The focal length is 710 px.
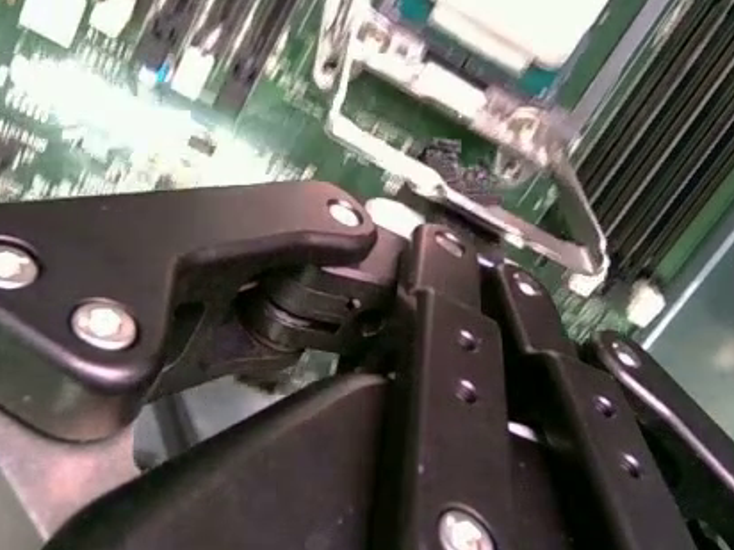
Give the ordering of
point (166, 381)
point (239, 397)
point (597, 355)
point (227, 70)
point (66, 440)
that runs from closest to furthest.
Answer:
1. point (66, 440)
2. point (166, 381)
3. point (597, 355)
4. point (227, 70)
5. point (239, 397)

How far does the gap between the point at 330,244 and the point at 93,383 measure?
48 millimetres

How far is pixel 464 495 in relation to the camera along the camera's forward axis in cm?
6.8

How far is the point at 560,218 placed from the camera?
7.80 inches

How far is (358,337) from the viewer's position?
11.6 centimetres

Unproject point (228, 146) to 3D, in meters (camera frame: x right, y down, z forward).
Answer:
(-0.037, -0.034, 0.188)

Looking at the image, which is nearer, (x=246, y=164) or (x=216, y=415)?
(x=246, y=164)

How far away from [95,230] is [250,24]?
0.348 feet

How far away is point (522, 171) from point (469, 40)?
1.60 inches

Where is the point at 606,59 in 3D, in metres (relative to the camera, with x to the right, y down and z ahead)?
(0.062, -0.056, 0.180)

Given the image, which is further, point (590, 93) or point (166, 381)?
point (590, 93)

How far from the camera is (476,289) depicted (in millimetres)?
116

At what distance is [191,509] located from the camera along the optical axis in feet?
0.203

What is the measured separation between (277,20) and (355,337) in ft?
0.310

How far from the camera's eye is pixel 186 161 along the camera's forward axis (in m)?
0.190

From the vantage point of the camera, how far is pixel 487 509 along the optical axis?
6.7 centimetres

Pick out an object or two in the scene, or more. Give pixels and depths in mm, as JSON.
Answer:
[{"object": "thin grey metal cover", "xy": [341, 93], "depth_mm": 180}]

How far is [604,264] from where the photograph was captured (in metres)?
0.194
